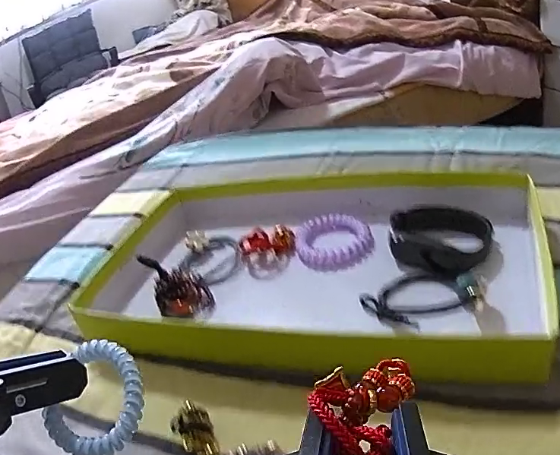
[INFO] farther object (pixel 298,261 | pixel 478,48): pixel 478,48
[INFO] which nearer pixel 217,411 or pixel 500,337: pixel 500,337
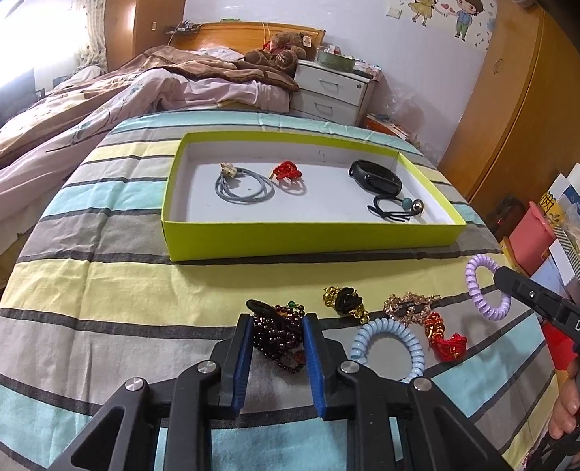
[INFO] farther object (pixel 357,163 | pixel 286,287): pixel 357,163
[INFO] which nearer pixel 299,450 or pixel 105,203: pixel 299,450
